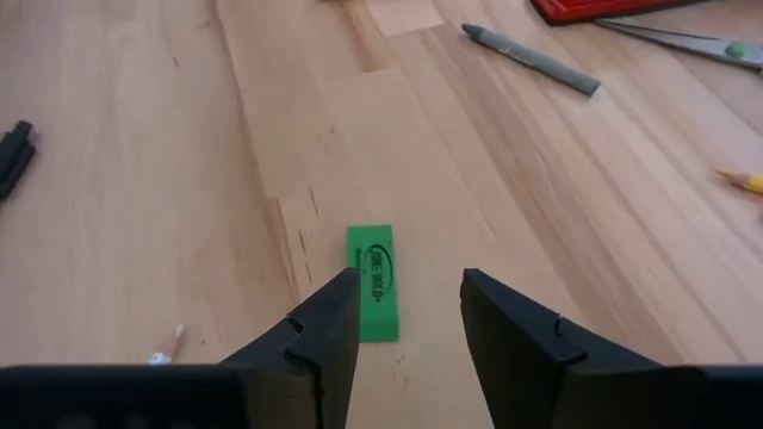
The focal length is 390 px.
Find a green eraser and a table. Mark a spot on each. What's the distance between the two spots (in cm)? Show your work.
Green eraser: at (372, 283), depth ≈ 15.9 cm
Table: at (142, 179), depth ≈ 18.9 cm
Difference in the image plane ≈ 12.3 cm
Depth difference = 18.9 − 15.9 = 3.0 cm
Total distance = √(difference in the image plane² + depth difference²) = √(12.3² + 3.0²) = 12.7 cm
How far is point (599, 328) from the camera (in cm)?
15.7
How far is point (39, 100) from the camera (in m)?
0.213
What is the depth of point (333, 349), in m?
0.066
